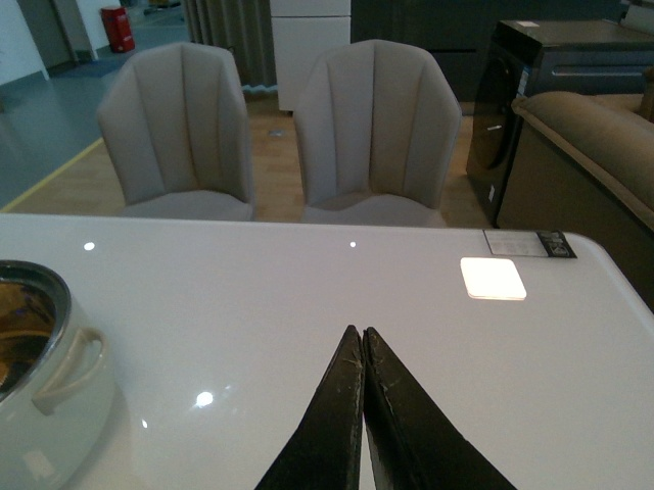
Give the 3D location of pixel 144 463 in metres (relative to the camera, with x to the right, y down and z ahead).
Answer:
(-0.177, 0.207, 0.390)

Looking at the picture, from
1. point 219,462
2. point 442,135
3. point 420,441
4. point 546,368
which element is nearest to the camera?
point 420,441

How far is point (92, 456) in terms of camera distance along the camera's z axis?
1.293 feet

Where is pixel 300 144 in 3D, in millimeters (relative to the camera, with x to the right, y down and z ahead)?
(-75, -302, 1163)

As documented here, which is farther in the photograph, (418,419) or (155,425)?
(155,425)

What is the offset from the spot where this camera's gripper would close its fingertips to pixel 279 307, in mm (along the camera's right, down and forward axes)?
(-75, 59, 473)

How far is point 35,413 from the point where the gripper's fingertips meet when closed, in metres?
0.33

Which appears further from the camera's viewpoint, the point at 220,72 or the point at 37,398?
the point at 220,72

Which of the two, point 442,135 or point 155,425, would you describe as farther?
point 442,135

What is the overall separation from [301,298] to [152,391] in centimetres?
22.7

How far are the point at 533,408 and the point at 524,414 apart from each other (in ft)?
0.05

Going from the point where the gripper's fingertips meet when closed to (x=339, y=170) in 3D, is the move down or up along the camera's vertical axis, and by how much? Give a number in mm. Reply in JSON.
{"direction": "up", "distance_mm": 266}

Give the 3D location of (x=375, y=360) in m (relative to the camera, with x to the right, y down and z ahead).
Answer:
(0.010, 0.023, 0.086)

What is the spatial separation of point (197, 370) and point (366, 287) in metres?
0.26

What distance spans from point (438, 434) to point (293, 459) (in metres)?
0.02

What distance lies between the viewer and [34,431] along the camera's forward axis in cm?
31.1

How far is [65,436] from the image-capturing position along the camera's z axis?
1.125 ft

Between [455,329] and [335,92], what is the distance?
81.2 cm

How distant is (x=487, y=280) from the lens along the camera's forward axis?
0.62 meters

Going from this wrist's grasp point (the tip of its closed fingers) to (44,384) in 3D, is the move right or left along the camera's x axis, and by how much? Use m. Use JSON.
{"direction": "left", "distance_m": 0.229}

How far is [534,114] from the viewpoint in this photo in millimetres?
1484

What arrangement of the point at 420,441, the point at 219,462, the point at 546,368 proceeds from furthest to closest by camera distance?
1. the point at 546,368
2. the point at 219,462
3. the point at 420,441

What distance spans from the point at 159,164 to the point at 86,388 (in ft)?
3.59

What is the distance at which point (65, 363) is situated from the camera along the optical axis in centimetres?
33.4

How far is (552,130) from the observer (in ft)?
4.46

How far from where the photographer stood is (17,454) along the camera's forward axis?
0.30 meters

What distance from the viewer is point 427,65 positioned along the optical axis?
1.08m
